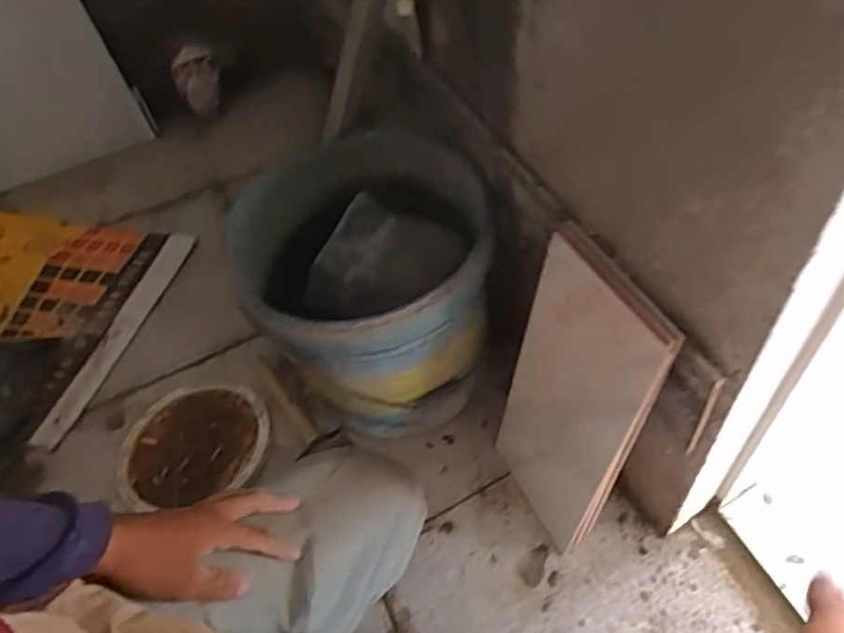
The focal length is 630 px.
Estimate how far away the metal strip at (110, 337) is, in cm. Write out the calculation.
Endpoints: (186, 233), (39, 451)
Physical size ≈ 42.8 cm
Size in pixels = √((186 - 39)² + (451 - 233)²) = 263 px
Depth = focal length · physical size / size in pixels = 630 · 42.8 / 263 = 102.5 cm
